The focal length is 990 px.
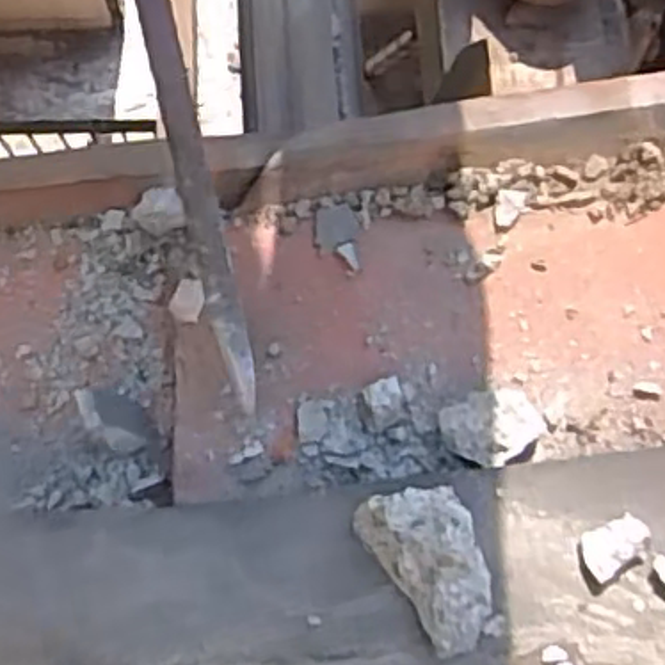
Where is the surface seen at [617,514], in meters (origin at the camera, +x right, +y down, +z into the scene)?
(0.087, 0.055, 0.313)

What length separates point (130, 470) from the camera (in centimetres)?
39.3

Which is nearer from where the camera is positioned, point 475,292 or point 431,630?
point 431,630

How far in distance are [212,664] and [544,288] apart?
0.170 meters

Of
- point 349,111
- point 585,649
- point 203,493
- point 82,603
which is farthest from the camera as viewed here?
point 349,111

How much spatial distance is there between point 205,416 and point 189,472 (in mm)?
21

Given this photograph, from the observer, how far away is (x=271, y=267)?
0.387 meters

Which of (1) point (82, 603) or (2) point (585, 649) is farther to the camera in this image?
(1) point (82, 603)

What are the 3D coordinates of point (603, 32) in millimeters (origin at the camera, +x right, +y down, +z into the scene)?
(160, -177, 584)

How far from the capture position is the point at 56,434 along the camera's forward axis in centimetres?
40.5

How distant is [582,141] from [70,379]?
0.733 feet

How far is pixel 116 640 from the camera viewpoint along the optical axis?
32.7 centimetres

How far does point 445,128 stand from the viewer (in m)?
0.369

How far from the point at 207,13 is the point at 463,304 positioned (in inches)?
30.36

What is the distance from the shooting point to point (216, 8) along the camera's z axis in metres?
1.039

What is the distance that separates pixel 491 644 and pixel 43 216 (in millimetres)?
254

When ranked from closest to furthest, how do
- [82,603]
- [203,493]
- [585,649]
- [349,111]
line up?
[585,649] < [82,603] < [203,493] < [349,111]

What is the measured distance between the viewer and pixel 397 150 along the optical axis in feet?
1.232

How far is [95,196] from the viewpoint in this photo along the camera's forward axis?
1.377 ft

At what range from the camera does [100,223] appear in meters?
0.419

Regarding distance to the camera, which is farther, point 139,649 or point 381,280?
point 381,280

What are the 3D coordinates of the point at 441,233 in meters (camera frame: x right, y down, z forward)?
(0.041, -0.037, 0.371)

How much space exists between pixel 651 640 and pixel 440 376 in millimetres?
108
